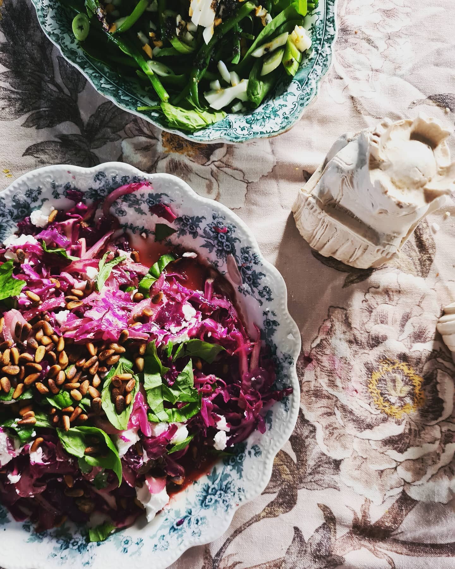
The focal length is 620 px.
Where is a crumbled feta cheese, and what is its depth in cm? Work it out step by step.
Location: (152, 500)
Edges: (137, 487), (159, 510)
Size in pixels = √((159 - 137)² + (510 - 487)²) = 32 px
Real size ≈ 2.2 cm
Distance from the camera = focal length · real size / size in pixels = 620 · 2.2 / 32 = 42.6 cm
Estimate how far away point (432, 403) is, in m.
0.50
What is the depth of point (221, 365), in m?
0.46
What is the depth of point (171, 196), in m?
0.45
